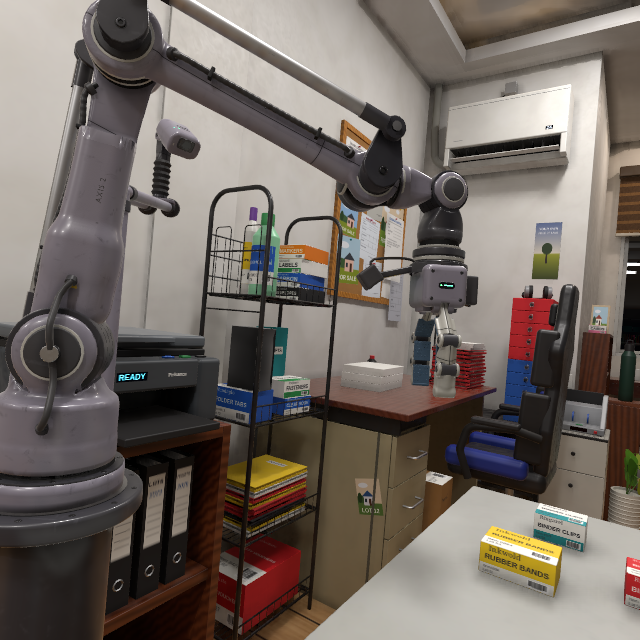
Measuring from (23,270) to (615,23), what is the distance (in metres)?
3.181

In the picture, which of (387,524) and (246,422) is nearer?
(246,422)

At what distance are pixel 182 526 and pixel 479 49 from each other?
10.629 ft

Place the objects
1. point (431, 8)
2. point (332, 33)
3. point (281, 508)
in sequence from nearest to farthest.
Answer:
1. point (281, 508)
2. point (332, 33)
3. point (431, 8)

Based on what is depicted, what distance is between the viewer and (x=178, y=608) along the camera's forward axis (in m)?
1.239

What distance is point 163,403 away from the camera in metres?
1.211

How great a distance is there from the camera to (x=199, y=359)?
3.777ft

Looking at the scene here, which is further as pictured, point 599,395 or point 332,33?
point 599,395

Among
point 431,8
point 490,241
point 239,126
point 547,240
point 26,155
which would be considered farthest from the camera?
point 490,241

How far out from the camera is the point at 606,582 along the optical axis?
23.61 inches

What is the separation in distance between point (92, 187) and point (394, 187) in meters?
0.318

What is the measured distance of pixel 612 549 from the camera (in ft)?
2.291

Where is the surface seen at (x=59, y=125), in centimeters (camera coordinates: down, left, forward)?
(-53.6, 71.8, 126.5)

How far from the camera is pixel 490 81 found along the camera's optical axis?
315.5 centimetres

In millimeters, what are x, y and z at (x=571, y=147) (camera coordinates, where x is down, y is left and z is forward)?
(-1075, -1567, 2858)

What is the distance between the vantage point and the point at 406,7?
8.391ft

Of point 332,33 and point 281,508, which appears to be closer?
point 281,508

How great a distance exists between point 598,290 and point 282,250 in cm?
355.9

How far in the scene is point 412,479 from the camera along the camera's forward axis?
179.0 cm

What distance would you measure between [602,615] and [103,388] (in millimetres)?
609

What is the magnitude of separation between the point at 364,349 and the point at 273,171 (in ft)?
4.128

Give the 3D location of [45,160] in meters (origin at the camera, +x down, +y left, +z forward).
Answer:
(-0.432, 0.743, 1.242)

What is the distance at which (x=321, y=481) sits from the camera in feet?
5.683
